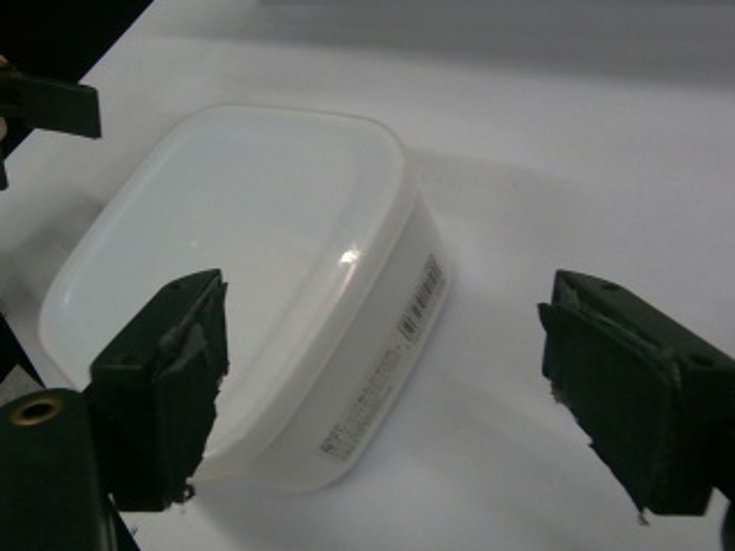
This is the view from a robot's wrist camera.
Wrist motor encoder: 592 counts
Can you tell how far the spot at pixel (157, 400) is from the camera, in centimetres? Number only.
6.7
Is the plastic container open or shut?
Shut, with its lid on.
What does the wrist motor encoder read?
The wrist motor encoder reads 592 counts.
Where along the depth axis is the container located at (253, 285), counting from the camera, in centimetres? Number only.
13.9
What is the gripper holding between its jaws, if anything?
The gripper isn't holding anything between its jaws.
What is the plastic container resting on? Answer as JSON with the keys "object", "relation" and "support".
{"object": "plastic container", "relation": "on", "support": "white surface"}
